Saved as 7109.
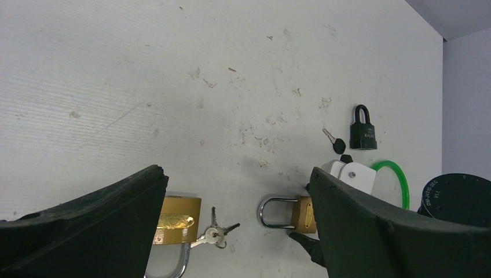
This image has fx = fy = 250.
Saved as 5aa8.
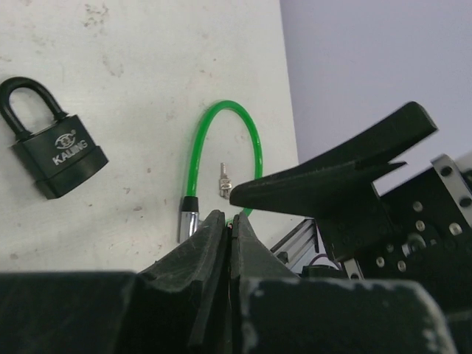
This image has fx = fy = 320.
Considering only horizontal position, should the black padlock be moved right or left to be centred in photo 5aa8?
right
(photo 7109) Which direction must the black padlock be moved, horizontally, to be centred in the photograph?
left
